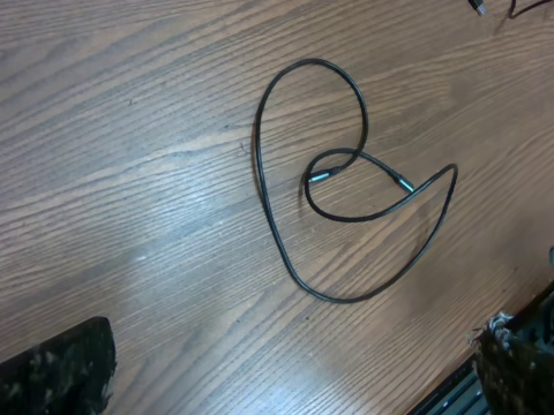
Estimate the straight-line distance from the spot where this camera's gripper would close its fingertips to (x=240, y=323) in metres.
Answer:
0.280

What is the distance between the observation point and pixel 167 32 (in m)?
0.370

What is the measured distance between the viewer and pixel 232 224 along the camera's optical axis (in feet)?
1.213

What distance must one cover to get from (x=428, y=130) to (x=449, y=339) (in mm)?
263

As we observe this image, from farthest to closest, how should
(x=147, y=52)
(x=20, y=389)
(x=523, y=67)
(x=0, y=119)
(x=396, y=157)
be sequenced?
(x=523, y=67) → (x=396, y=157) → (x=147, y=52) → (x=0, y=119) → (x=20, y=389)

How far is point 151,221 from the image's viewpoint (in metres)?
0.345

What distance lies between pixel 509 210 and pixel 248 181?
379mm

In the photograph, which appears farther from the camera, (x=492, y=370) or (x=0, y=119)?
(x=0, y=119)

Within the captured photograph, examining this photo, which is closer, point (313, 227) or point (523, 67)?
point (313, 227)

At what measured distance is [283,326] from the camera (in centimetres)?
37.5

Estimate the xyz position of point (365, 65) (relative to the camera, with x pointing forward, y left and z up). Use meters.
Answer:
(0.448, -0.107, 0.173)

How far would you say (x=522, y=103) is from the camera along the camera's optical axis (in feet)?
1.780

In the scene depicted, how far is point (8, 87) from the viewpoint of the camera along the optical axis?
1.050 feet

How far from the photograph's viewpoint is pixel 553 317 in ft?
1.473

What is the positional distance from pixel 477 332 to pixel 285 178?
1.045 feet

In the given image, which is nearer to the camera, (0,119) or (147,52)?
(0,119)

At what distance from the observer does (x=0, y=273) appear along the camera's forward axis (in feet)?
0.996

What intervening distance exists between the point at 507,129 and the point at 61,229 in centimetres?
56.7

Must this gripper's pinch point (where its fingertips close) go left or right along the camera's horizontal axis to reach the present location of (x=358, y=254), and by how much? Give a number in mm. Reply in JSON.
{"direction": "right", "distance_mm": 86}

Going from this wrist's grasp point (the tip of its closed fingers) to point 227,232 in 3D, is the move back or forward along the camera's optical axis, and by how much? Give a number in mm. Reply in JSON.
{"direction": "forward", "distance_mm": 273}

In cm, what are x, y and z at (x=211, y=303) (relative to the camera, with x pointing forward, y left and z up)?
(35.4, 6.0, -9.0)

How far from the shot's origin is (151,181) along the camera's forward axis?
0.349 metres

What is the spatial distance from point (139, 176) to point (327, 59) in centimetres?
24.7

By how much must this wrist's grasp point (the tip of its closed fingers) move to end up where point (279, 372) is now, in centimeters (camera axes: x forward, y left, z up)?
(27.4, 0.2, -12.9)

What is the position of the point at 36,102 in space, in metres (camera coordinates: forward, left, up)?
(0.325, 0.201, 0.089)

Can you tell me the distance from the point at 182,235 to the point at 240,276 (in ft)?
0.220

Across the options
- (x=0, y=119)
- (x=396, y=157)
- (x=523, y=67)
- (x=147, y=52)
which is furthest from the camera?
(x=523, y=67)
